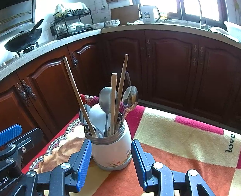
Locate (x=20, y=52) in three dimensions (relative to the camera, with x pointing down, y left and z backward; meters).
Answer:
(-0.400, 0.766, -0.657)

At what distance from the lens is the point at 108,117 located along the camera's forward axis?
23.6cm

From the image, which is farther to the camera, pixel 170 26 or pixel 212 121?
pixel 212 121

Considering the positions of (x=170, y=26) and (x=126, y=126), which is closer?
(x=126, y=126)

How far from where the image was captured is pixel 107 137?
198mm

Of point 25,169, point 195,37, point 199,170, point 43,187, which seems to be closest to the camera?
point 43,187

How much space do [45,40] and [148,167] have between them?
143.0 cm

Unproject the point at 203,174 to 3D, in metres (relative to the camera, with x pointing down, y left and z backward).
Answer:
(0.178, -0.216, -0.199)

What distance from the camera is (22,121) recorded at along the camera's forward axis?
0.538 meters

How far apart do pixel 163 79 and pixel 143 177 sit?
0.980 meters

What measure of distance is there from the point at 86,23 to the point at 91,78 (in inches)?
34.99

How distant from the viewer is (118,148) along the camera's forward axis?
216mm

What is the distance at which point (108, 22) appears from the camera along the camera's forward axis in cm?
110.4

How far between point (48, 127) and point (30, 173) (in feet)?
2.651

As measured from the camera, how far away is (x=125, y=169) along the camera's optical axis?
0.846 ft

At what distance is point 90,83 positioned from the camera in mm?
1033

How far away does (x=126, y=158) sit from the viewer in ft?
0.825
